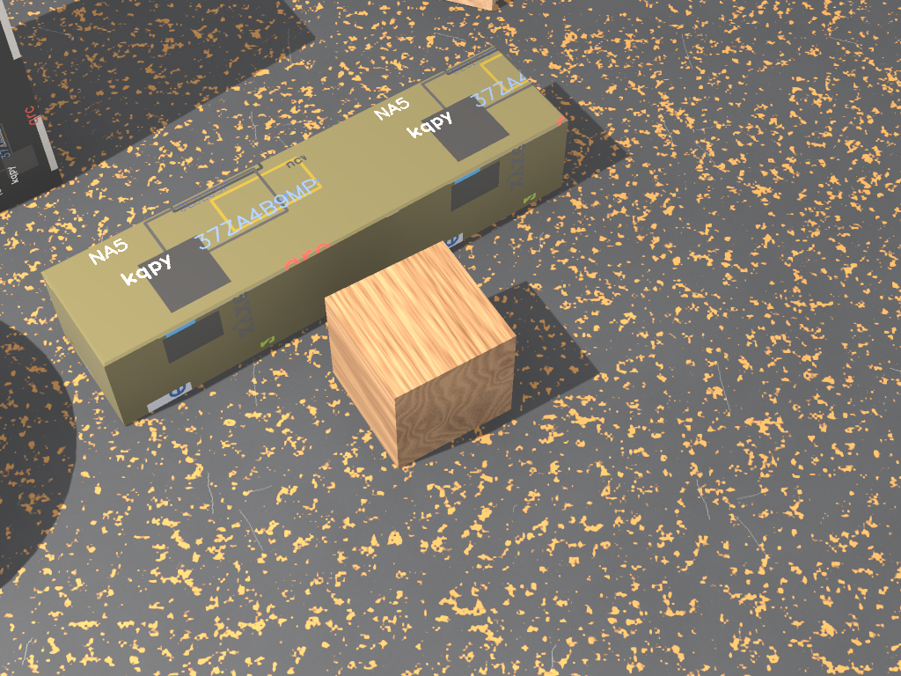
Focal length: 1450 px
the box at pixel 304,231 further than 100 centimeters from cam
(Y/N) N
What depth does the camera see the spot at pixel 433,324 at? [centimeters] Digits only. 47.0
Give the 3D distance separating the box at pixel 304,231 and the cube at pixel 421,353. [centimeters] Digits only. 6.8
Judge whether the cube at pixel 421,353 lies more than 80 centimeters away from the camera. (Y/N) N
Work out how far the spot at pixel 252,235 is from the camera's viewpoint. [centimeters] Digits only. 49.8
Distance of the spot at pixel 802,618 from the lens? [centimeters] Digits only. 46.2
